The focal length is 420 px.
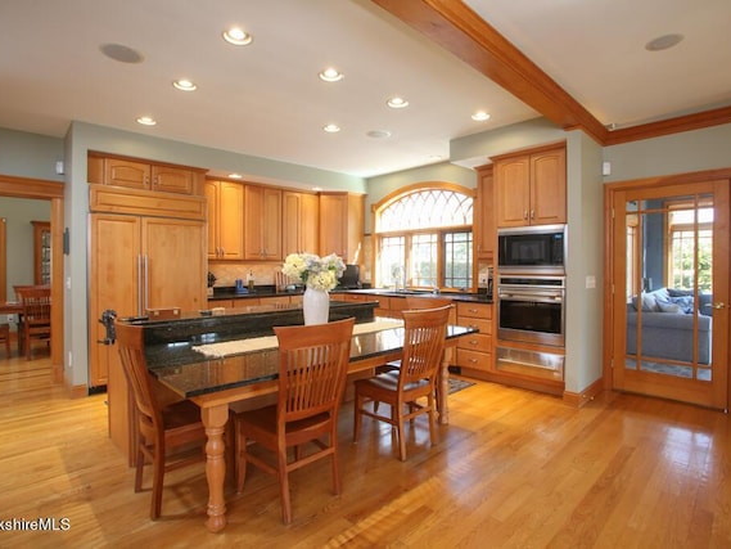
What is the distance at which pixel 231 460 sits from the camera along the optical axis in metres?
2.49

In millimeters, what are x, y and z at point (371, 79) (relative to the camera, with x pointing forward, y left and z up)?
(3041, -50, 1424)

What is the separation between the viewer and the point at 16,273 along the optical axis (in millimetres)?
7763

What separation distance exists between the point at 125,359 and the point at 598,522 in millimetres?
2465

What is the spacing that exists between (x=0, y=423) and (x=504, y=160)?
4.93 meters

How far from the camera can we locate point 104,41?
257 centimetres

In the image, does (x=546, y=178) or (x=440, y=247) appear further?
(x=440, y=247)

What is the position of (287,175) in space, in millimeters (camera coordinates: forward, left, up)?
(5557, 1030, 1309)

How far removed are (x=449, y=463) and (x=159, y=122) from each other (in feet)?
12.8

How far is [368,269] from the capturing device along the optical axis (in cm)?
655

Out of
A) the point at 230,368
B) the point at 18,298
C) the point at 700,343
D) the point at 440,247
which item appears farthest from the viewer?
the point at 18,298

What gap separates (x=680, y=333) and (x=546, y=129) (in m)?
2.22

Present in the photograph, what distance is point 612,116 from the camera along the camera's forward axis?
3.60 m

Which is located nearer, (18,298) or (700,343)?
(700,343)

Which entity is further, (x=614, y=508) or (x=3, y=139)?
(x=3, y=139)

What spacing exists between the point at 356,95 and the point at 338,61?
0.57 meters

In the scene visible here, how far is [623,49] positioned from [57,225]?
17.4 ft

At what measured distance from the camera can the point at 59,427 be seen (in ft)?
10.9

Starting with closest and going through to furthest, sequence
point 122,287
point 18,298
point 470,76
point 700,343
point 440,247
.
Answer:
point 470,76 < point 700,343 < point 122,287 < point 440,247 < point 18,298

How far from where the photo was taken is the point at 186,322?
267 centimetres

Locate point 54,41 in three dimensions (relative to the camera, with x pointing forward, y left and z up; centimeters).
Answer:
(258, 187, 140)

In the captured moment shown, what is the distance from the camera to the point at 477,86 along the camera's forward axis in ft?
10.3

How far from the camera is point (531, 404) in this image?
12.1 ft
